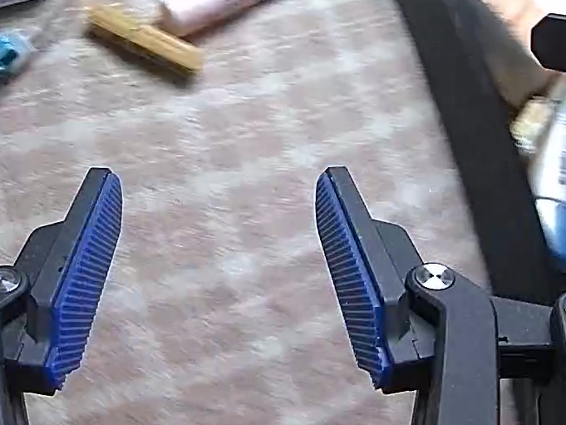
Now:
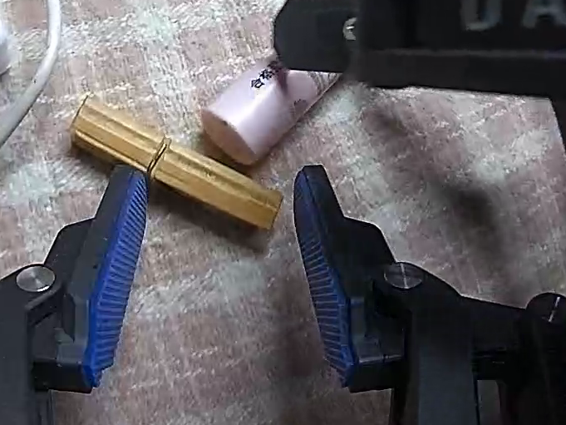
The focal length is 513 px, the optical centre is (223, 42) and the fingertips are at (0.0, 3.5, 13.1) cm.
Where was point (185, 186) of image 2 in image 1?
[149, 46]
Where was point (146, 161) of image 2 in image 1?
[127, 34]
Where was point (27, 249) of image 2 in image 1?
[59, 87]
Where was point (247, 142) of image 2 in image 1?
[185, 24]
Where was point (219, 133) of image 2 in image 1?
[169, 20]
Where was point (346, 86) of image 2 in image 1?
[248, 6]
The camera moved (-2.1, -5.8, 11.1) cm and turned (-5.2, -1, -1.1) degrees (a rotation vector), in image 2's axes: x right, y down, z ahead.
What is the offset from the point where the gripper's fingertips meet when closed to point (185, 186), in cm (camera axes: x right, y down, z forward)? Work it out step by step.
In image 1: (149, 46)
Lens distortion: small
Corrected for the turn = (149, 46) rotated by (5.2, 1, 1.1) degrees = (158, -2)
Shift in y = -2 - 186 = -188 px
Pixels from centre = -2 - 42 = -44 px
Depth = (focal length × move down - pixels from centre × move ahead) / shift = (513 × (-5.8) - (-44) × 11.1) / (-188) = (-2975.4 - (-488.4)) / (-188) = -2487 / (-188) = 13.2 cm
Right of the camera = (x - centre x) × depth / focal length = (185 - 223) × 13.2 / 513 = -1.0 cm
Down from the camera = (y - centre y) × depth / focal length = (186 - 42) × 13.2 / 513 = 3.7 cm
From the fingertips = (right, down, depth) - fingertips = (-1.0, 3.7, 13.2) - (0.0, 3.5, 13.1) = (-1.0, 0.2, 0.1) cm
Between the fingers? yes
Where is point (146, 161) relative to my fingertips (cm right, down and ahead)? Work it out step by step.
In image 1: (127, 34)
Lens distortion: small
Corrected for the turn = (127, 34) rotated by (5.2, 1, 1.1) degrees = (136, -14)
Shift in y = -14 - 161 = -175 px
Pixels from centre = -14 - 42 = -56 px
Depth = (focal length × move down - pixels from centre × move ahead) / shift = (513 × (-5.8) - (-56) × 11.1) / (-175) = (-2975.4 - (-621.6)) / (-175) = -2353.8 / (-175) = 13.5 cm
Right of the camera = (x - centre x) × depth / focal length = (146 - 223) × 13.5 / 513 = -2.0 cm
Down from the camera = (y - centre y) × depth / focal length = (161 - 42) × 13.5 / 513 = 3.1 cm
From the fingertips = (right, down, depth) - fingertips = (-2.0, 3.1, 13.5) - (0.0, 3.5, 13.1) = (-2.0, -0.4, 0.4) cm
Between the fingers? maybe
